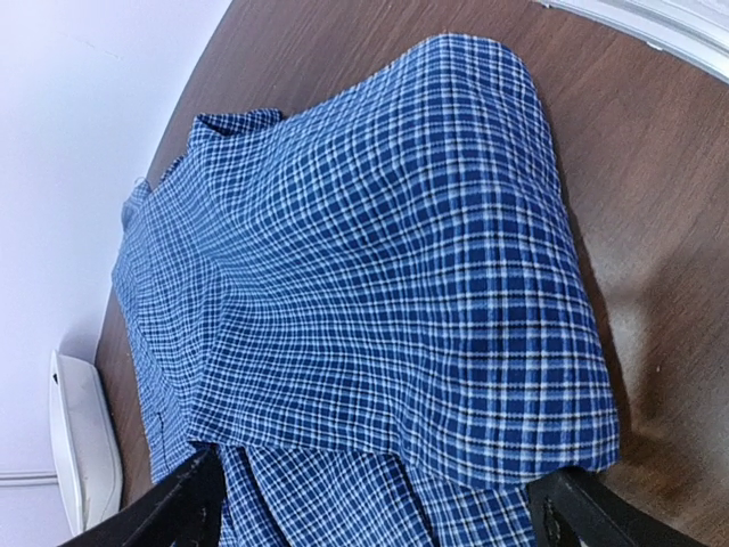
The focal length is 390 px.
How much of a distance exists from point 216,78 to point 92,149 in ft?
0.690

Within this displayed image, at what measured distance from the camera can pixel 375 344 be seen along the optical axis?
5.97 inches

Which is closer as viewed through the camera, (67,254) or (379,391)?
(379,391)

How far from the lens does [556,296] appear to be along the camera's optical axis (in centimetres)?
9.6

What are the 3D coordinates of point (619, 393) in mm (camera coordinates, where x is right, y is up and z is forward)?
(84, -41, 107)

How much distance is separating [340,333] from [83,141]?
1.464 ft

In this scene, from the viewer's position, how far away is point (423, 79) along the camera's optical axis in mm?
117

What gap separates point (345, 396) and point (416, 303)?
0.056 m

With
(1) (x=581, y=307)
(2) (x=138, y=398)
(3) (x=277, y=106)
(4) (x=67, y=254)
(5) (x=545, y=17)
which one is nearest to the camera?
(1) (x=581, y=307)

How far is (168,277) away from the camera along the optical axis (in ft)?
0.833

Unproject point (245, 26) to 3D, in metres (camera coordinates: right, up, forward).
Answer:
(-0.124, 0.242, 0.317)

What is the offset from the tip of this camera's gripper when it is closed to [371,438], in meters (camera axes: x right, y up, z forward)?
(-0.001, -0.012, 0.054)

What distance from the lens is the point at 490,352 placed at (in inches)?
3.89

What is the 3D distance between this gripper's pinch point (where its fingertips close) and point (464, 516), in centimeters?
4.1

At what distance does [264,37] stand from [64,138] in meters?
0.298

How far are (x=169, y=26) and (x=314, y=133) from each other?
386 millimetres

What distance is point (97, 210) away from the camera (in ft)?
1.437

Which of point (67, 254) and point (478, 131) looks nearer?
point (478, 131)

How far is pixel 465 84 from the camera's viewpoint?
0.113 m

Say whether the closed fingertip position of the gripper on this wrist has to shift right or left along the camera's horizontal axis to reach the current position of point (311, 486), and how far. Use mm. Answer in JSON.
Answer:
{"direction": "left", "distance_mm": 30}

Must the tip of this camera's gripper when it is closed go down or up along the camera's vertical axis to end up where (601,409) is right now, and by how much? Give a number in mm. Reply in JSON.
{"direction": "up", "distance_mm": 18}

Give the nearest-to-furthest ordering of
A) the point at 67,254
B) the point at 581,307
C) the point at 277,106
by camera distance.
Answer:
the point at 581,307, the point at 277,106, the point at 67,254

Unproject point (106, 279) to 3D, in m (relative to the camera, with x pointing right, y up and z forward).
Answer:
(-0.413, -0.013, 0.508)

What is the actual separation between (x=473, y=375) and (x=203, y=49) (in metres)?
0.489

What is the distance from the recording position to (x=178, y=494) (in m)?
0.068

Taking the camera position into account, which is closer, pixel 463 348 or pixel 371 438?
pixel 463 348

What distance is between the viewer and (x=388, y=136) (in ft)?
0.396
